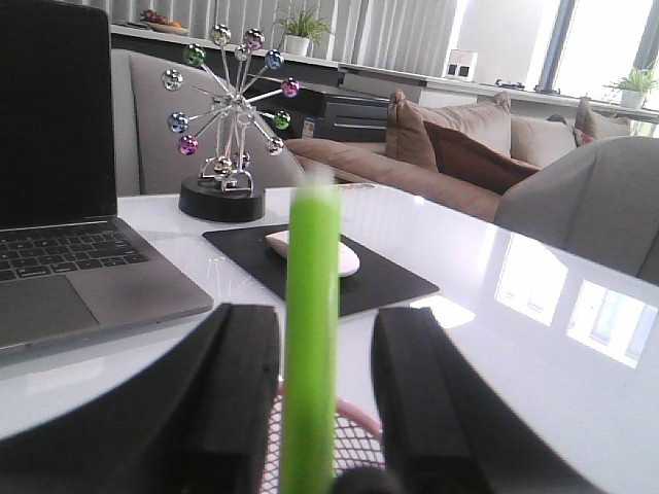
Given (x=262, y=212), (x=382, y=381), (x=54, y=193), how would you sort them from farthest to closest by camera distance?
(x=262, y=212) > (x=54, y=193) > (x=382, y=381)

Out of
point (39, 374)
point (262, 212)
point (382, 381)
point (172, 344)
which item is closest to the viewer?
point (382, 381)

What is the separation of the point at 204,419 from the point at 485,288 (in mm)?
485

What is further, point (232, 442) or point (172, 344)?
point (172, 344)

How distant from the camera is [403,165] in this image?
1454 millimetres

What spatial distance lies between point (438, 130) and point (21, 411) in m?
1.354

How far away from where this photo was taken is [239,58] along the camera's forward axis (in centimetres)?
59.4

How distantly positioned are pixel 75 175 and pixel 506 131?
1.941 metres

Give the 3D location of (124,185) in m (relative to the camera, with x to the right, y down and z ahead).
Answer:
(-0.316, -0.059, 0.777)

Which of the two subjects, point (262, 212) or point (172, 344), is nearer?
point (172, 344)

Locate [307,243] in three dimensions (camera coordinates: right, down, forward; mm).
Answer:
(-5, 4, 108)

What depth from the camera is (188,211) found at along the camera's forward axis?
607 millimetres

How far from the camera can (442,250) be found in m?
0.627

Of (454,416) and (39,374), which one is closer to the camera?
(454,416)

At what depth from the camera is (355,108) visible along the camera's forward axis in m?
1.947

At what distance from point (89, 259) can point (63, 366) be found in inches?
5.49

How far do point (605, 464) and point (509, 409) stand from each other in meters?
0.279

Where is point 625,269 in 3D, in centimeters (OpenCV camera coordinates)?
(45.9, 7.0, 79.2)

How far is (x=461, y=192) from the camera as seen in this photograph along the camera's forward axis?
1274 millimetres

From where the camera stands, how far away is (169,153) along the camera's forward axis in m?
0.816

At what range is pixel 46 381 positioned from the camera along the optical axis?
29.2 cm

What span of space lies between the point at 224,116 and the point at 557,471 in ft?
1.958

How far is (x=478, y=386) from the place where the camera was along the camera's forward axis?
8.6 cm
